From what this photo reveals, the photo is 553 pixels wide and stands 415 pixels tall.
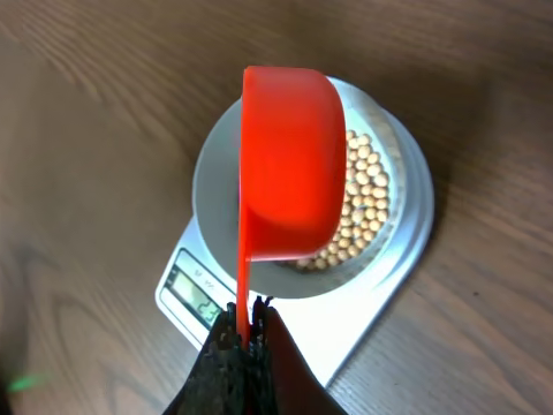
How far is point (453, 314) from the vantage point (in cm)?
23.5

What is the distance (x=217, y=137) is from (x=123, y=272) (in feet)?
0.67

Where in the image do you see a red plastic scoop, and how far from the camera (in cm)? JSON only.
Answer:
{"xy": [293, 161], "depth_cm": 9.1}

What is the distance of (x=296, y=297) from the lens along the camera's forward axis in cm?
18.8

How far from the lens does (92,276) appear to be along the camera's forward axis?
373mm

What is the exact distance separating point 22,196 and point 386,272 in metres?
0.45

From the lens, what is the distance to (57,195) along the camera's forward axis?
413mm

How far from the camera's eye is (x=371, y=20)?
27.4 cm

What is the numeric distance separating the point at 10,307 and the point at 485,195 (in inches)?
20.14

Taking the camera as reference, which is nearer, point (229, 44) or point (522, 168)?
point (522, 168)

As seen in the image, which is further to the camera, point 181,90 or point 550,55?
point 181,90

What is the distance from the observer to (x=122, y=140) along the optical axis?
0.37m

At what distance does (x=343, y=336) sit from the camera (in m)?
0.24

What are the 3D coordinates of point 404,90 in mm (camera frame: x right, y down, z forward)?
(85, -79, 260)

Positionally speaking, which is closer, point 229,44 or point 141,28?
point 229,44

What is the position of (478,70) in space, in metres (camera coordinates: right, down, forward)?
(0.124, -0.084, 0.243)

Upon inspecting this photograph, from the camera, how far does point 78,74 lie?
0.42 meters

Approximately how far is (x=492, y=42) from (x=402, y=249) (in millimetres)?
141
